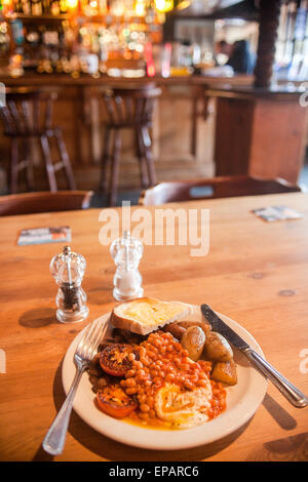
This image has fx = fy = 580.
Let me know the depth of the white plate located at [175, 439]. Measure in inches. 26.6 inches
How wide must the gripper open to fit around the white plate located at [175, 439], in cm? 22.8 centimeters
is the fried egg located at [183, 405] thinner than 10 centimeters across yes
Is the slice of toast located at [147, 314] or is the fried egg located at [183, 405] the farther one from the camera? the slice of toast
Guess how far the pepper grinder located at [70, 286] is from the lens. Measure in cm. 93.9 centimeters
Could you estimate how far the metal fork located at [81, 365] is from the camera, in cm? 78.7 centimeters
